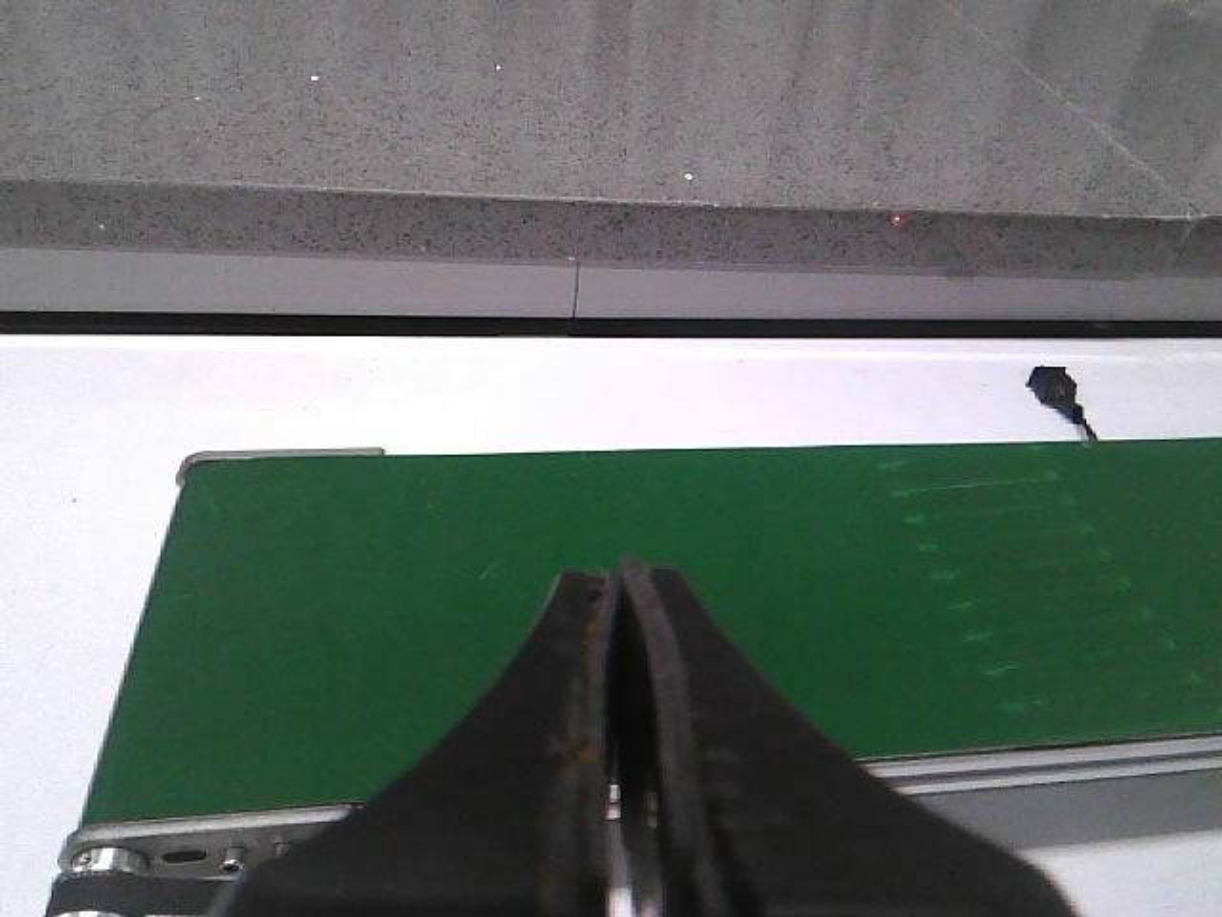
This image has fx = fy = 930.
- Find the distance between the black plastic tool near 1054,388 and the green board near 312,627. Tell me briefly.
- 0.460 m or so.
